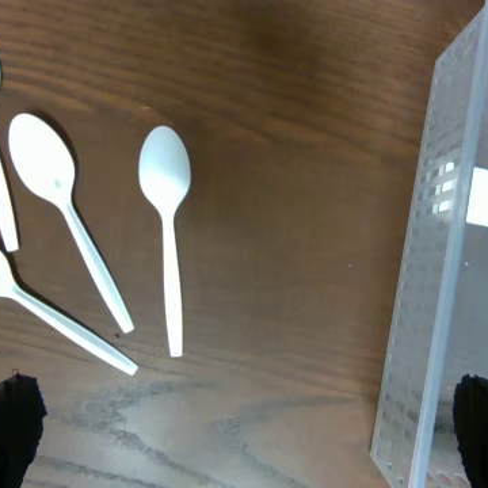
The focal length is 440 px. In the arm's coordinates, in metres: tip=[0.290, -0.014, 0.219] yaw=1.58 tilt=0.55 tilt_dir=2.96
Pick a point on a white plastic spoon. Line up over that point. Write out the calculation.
White plastic spoon: pixel (39, 151)
Where the gripper would land: (205, 316)
Error right in the picture ≈ -0.120 m
Error up in the picture ≈ 0.117 m
Picture right, in the arm's axes = (cos(yaw), sin(yaw)) = (cos(1.58), sin(1.58)) = (-0.009, 1.000)
Picture up, in the arm's axes = (-sin(yaw), cos(yaw)) = (-1.000, -0.009)
Move = error right × picture right + error up × picture up = -0.120 × (-0.009, 1.000) + 0.117 × (-1.000, -0.009) = (-0.116, -0.121) m
Goal = tip + move = (0.290, -0.014) + (-0.116, -0.121) = (0.174, -0.135) m
Length of the move = √((-0.116)² + (-0.121)²) = 0.168 m
Lined up before the move (within 0.02 m)? 0.168 ≥ 0.02, so no
